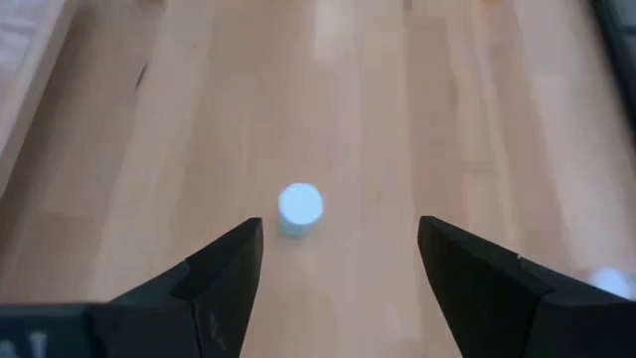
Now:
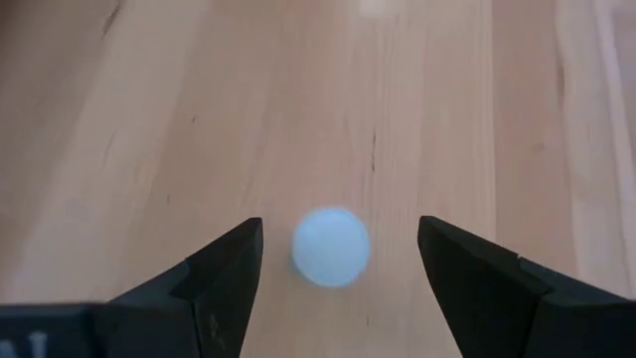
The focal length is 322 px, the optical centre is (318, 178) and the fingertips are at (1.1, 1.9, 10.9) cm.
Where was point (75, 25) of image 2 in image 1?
[115, 85]
